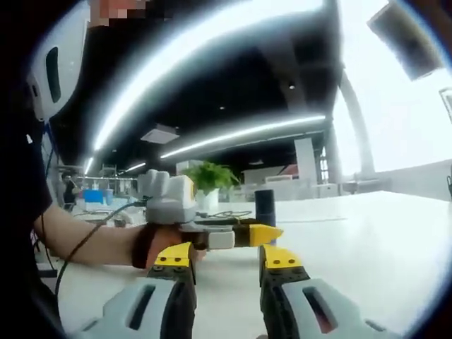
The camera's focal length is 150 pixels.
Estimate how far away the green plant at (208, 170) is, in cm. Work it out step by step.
Real size ~ 18.6 cm
Opposite edges: (204, 161), (215, 188)
Size in pixels = sqrt((215 - 204)**2 + (188 - 161)**2) = 29 px
Depth = focal length * real size / size in pixels = 150 * 18.6 / 29 = 96.2 cm
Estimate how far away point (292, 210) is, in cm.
64.3
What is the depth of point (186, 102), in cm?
272.0
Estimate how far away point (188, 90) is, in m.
2.386
